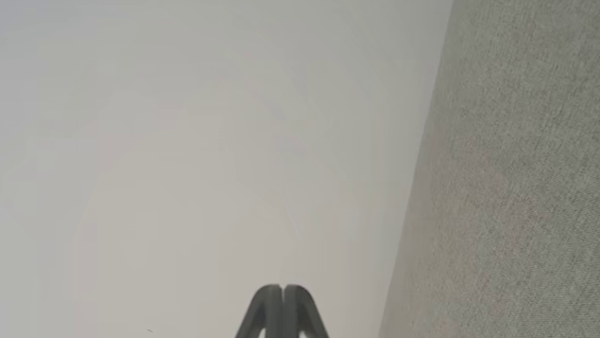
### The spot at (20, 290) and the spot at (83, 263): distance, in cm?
9.3 cm

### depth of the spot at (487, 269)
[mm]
246 mm

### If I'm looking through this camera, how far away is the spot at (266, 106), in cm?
52.8 cm

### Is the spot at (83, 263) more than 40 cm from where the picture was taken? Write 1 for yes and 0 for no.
1

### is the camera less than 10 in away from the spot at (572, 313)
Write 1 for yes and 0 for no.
1

